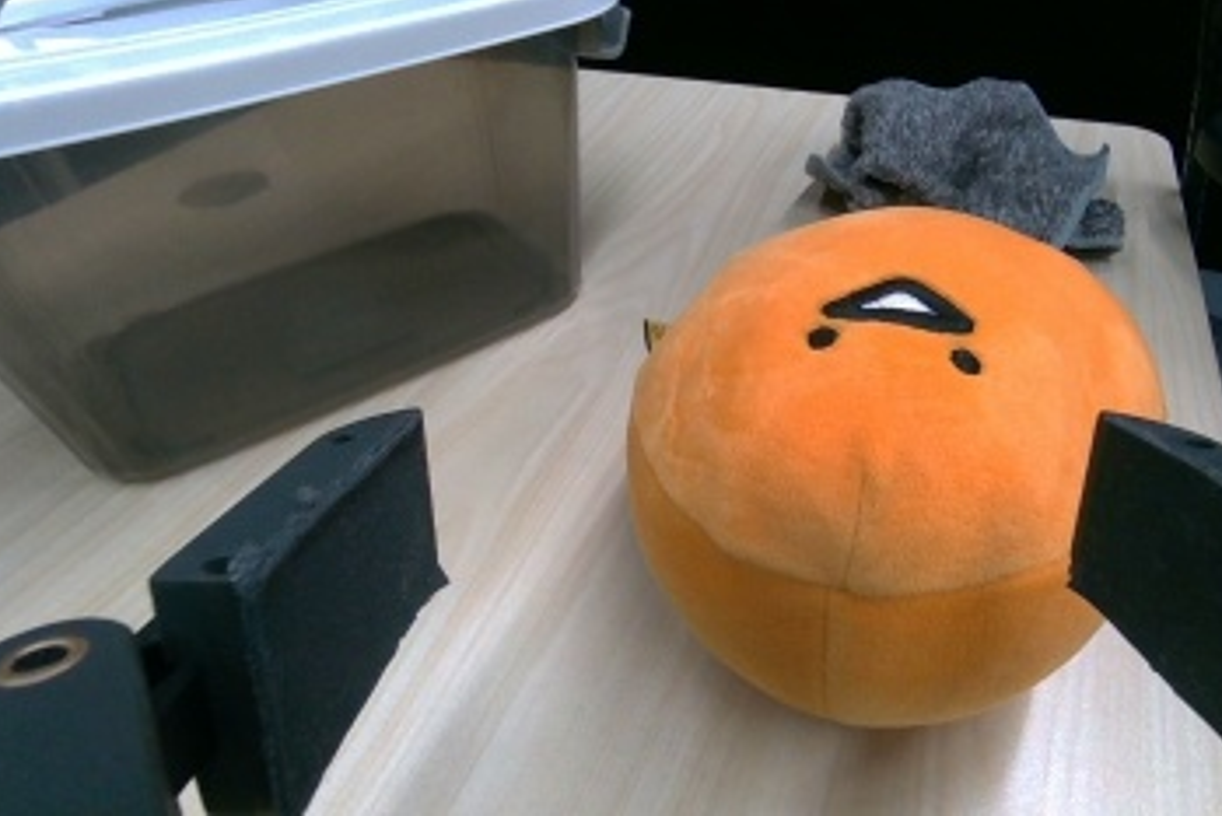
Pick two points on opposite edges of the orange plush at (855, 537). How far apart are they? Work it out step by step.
Actual size ≈ 11.4 cm
Opposite edges: (802, 712), (954, 216)
Apparent size = √((954 - 802)² + (712 - 216)²) = 519 px
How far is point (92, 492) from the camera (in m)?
0.260
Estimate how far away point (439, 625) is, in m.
0.217
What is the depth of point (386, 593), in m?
0.086
